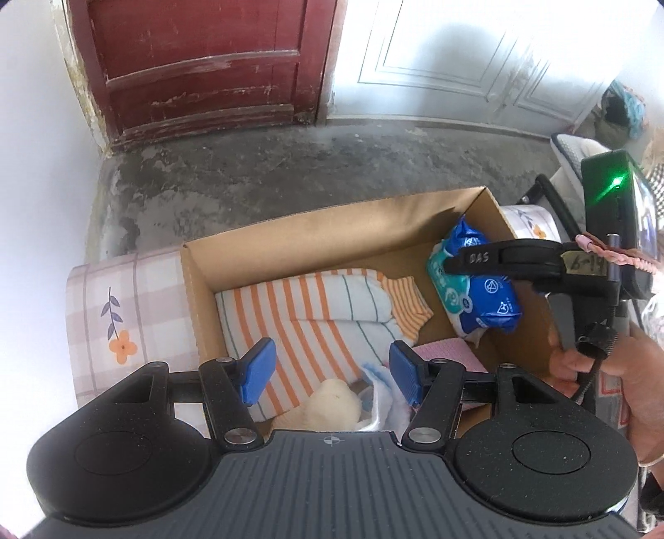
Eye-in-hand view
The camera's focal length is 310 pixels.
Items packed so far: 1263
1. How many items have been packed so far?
1263 items
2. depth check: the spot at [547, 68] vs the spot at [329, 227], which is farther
spot at [547, 68]
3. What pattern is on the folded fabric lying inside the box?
It has stripes, mostly orange on a white background.
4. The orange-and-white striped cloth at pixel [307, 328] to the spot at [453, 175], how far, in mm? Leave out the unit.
1019
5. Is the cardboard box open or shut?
The cardboard box is open at the top.
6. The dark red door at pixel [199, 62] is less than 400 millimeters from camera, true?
Nope
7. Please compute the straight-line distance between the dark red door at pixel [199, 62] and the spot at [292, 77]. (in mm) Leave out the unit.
312
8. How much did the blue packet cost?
The photo doesn't show a price for it, so I can't tell.
